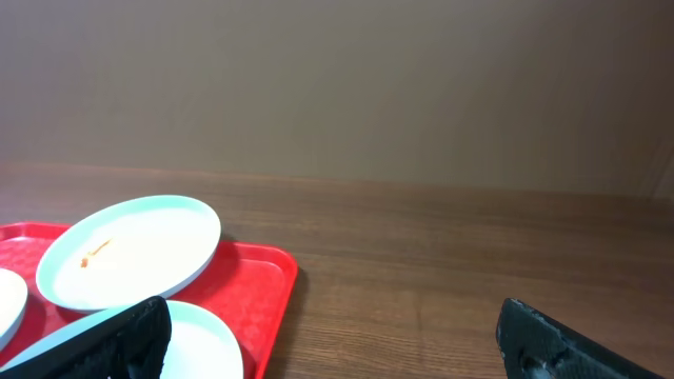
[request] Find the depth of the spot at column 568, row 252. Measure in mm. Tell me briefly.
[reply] Maybe 435 millimetres.
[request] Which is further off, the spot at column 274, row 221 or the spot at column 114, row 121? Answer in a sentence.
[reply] The spot at column 114, row 121 is further.
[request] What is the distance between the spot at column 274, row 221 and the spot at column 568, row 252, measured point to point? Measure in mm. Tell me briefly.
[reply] About 390 millimetres, straight-line.
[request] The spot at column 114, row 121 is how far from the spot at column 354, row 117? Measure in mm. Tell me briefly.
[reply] Straight line: 432 millimetres.
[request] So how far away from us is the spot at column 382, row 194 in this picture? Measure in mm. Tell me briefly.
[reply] Roughly 573 millimetres from the viewpoint.
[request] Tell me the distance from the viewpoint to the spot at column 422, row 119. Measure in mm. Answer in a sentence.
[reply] The camera is 560 millimetres from the spot at column 422, row 119.
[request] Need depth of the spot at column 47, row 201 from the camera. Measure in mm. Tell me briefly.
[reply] Close to 523 millimetres.
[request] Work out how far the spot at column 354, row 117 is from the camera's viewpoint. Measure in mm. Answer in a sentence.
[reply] The depth is 569 millimetres.
